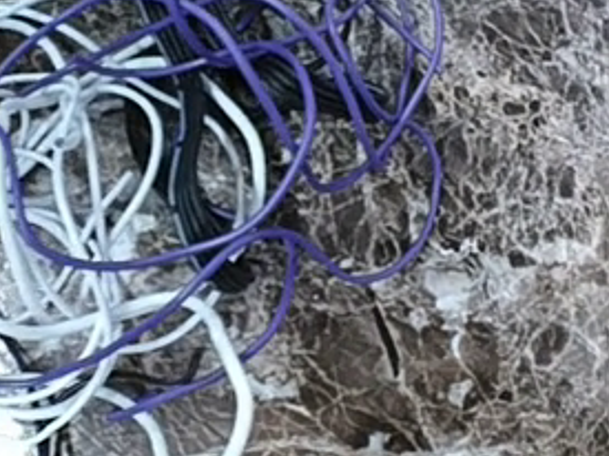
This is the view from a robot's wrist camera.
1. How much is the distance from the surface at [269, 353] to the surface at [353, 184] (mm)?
45
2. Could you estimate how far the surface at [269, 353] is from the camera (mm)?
179
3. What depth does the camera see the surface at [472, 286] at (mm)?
180
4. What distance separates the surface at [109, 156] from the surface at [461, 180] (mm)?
87
